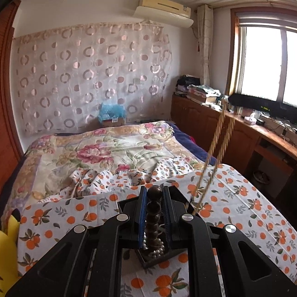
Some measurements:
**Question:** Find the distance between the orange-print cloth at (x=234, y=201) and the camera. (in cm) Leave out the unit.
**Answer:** 31.8

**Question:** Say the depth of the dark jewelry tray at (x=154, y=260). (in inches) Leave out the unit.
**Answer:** 6.1

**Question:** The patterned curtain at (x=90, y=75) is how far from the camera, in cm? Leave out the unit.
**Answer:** 158.0

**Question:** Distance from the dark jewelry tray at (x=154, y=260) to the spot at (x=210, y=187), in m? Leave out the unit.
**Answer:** 0.276

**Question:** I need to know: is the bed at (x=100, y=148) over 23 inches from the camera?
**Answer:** yes

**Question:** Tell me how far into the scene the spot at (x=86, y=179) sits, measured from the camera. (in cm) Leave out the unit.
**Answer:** 67.4

